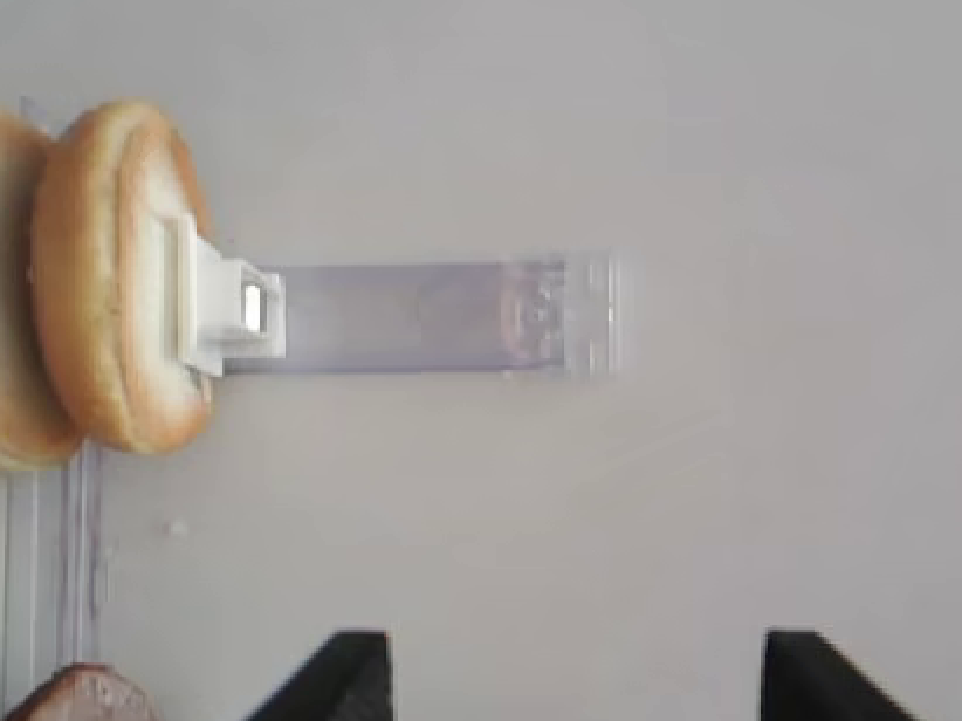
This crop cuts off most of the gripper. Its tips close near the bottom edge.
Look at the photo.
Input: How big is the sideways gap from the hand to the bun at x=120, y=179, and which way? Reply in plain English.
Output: The arm's lateral step to align the jaws with the bun at x=120, y=179 is 10.7 cm to the left.
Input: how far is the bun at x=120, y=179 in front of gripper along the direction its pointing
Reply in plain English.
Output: The forward offset of the bun at x=120, y=179 from the gripper's fingertips along the tool axis is 17.4 cm.
